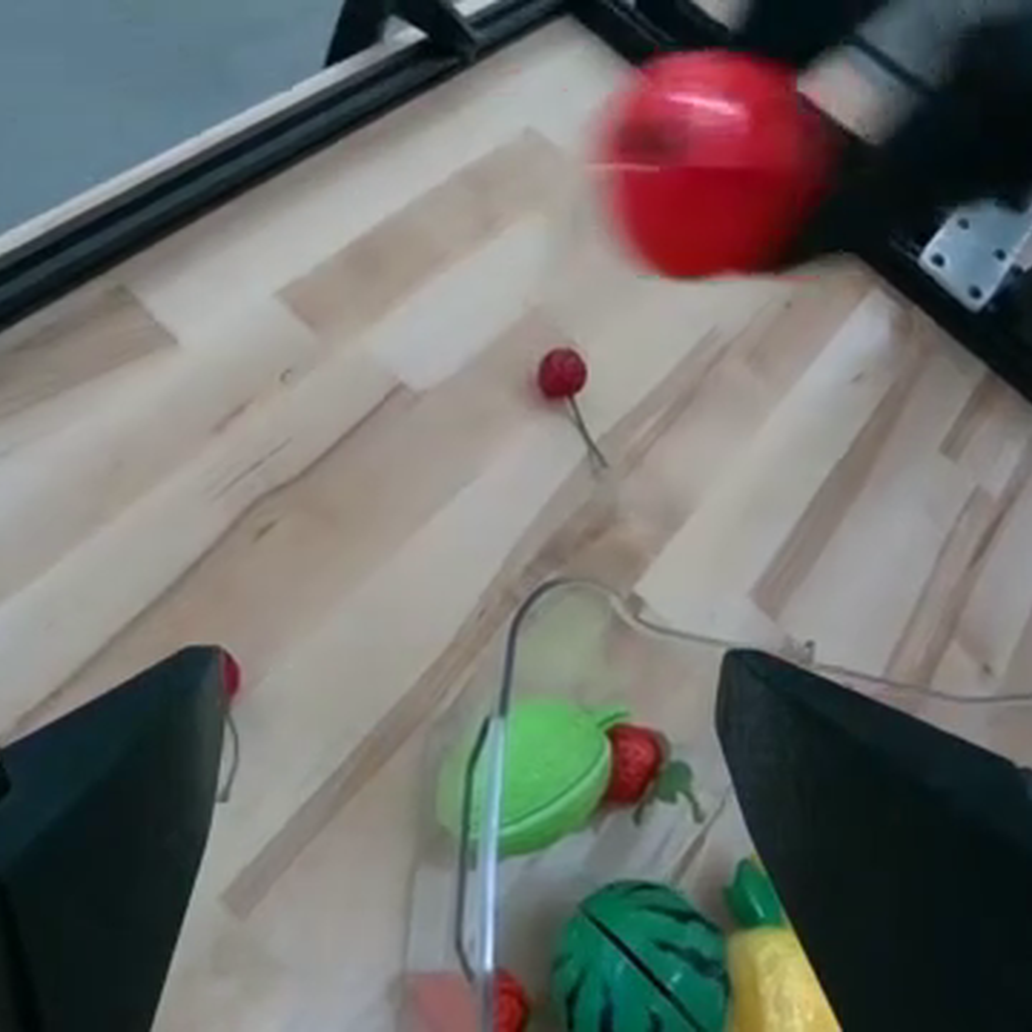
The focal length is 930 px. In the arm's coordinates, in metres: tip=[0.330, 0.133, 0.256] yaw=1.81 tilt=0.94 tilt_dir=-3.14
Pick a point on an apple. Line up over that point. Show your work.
Apple: pixel (712, 164)
Going straight down, the gripper lands at: (200, 954)
Gap right in the picture: about 0.078 m
Gap up in the picture: about 0.153 m
Picture right, in the arm's axes = (cos(yaw), sin(yaw)) = (cos(1.81), sin(1.81)) = (-0.237, 0.972)
Picture up, in the arm's axes = (-sin(yaw), cos(yaw)) = (-0.972, -0.237)
Move = gap right * picture right + gap up * picture up = 0.078 * (-0.237, 0.972) + 0.153 * (-0.972, -0.237) = (-0.167, 0.040) m
Goal = tip + move = (0.330, 0.133) + (-0.167, 0.040) = (0.163, 0.173) m
Distance to move = sqrt((-0.167)^2 + 0.040^2) = 0.172 m
Lined up already (within 0.02 m)? 0.172 >= 0.02, so no
